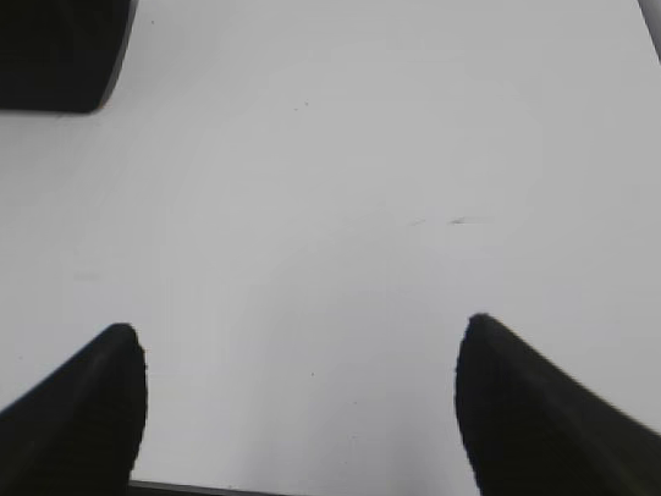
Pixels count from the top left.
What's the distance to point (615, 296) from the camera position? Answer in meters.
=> 0.38 meters.
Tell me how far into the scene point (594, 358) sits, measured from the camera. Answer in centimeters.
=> Roughly 35 centimeters.
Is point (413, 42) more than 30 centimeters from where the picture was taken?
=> yes
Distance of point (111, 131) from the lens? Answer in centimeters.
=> Close to 44 centimeters.
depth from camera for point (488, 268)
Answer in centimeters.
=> 38 centimeters.
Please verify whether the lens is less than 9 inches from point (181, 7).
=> no
